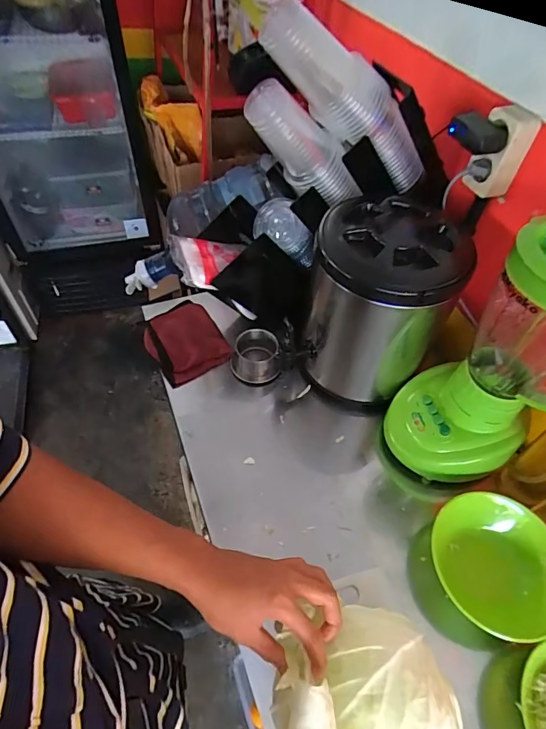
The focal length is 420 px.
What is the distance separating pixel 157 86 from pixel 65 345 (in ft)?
3.46

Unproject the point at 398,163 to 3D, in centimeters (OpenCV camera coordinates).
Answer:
(19.4, -31.0, 65.0)

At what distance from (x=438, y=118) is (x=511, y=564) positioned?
67.9 cm

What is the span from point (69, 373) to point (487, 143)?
1.70m

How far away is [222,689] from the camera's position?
3.597 feet

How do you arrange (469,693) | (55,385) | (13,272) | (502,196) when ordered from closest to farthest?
(469,693) → (502,196) → (13,272) → (55,385)

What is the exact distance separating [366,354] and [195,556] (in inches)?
15.97

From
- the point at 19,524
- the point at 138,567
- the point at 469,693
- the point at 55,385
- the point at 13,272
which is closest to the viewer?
the point at 19,524

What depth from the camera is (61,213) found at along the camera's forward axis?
158.7cm

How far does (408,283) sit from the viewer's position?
1.713ft

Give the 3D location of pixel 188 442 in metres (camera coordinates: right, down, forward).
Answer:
(-0.136, 0.126, 0.685)

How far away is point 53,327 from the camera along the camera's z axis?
5.905 feet

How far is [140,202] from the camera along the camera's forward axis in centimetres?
160.3

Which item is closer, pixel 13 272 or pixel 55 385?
pixel 13 272

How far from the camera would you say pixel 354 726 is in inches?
14.79

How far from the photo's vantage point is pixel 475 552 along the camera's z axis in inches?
21.93

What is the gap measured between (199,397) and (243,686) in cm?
67.0

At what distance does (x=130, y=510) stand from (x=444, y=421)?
0.44 m

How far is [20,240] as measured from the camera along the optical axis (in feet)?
4.93

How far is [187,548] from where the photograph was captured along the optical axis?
1.358 ft

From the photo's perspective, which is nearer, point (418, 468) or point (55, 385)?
point (418, 468)

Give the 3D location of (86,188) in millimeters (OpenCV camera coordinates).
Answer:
(-656, -617, 1502)
